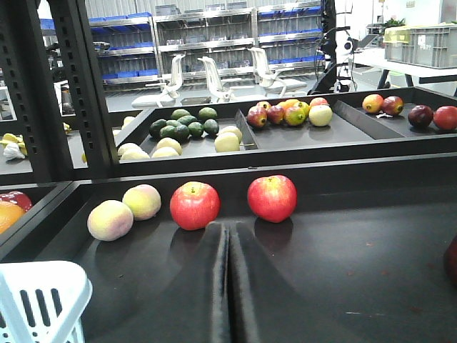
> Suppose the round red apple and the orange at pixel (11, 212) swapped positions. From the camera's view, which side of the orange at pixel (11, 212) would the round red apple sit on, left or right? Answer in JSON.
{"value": "left"}
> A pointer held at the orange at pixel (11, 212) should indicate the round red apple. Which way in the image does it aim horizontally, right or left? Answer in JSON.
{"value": "right"}
